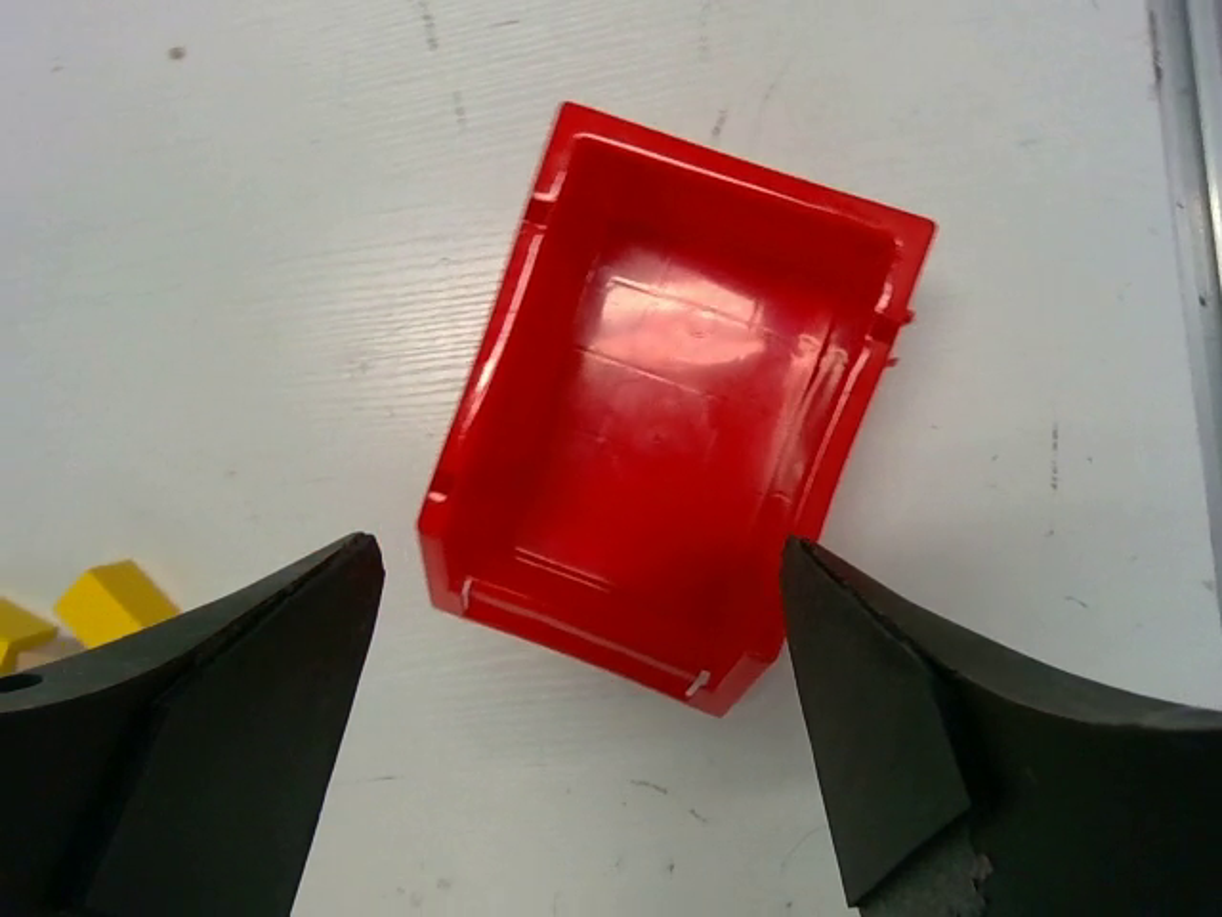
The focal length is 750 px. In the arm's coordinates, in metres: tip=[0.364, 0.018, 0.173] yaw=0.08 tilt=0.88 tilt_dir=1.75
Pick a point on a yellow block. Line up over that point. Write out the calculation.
Yellow block: pixel (111, 602)
Spot straight below the gripper: (641, 505)
Gap right in the picture: about -0.218 m
Gap up in the picture: about -0.043 m
Picture right, in the arm's axes = (cos(yaw), sin(yaw)) = (cos(0.08), sin(0.08)) = (0.997, 0.080)
Picture up, in the arm's axes = (-sin(yaw), cos(yaw)) = (-0.080, 0.997)
Move = gap right * picture right + gap up * picture up = -0.218 * (0.997, 0.080) + (-0.043) * (-0.080, 0.997) = (-0.214, -0.060) m
New position = tip + move = (0.364, 0.018) + (-0.214, -0.060) = (0.150, -0.042) m
Length of the move = sqrt((-0.214)^2 + (-0.060)^2) = 0.222 m
Already lined up (within 0.02 m)? 0.222 >= 0.02, so no
